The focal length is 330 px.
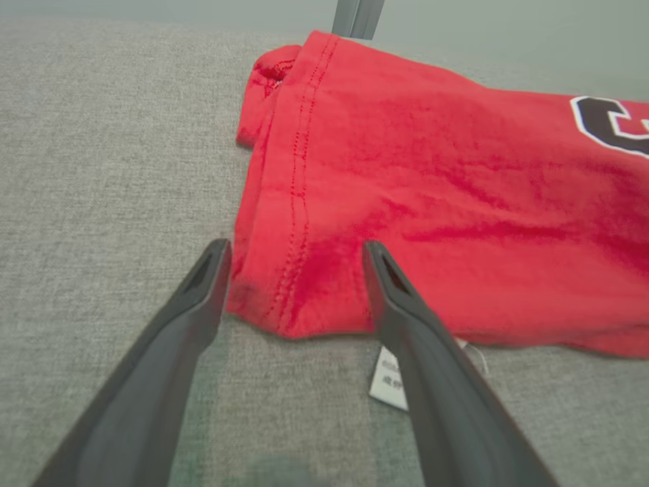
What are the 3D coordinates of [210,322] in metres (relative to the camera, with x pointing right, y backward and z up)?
(-0.028, -0.080, -0.020)

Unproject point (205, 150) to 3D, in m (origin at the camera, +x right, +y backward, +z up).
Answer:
(-0.054, -0.144, 0.043)

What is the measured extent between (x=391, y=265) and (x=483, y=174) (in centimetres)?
8.6

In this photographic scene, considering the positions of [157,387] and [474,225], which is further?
[474,225]

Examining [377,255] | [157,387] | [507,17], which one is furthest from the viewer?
[507,17]

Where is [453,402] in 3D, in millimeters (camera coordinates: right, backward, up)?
(24, -64, -29)

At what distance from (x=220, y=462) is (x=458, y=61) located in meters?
0.298

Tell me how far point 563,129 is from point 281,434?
16.9 centimetres

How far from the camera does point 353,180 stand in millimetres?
143

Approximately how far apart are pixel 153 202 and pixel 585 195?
0.585 ft

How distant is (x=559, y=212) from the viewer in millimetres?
151

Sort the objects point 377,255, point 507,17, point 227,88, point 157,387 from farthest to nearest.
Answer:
point 507,17 > point 227,88 > point 377,255 > point 157,387

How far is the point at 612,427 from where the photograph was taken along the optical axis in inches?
4.51

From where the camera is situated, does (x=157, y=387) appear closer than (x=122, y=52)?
Yes

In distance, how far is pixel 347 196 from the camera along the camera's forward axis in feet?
0.432

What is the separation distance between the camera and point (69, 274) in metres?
0.101

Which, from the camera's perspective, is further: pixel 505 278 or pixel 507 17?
pixel 507 17

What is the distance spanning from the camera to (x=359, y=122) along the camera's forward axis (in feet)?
0.501

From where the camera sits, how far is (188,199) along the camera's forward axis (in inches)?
5.02

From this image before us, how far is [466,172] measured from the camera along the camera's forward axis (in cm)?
15.2

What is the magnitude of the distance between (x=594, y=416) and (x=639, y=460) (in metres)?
0.018

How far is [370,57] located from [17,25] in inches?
9.40

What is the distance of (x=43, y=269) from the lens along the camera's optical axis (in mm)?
100
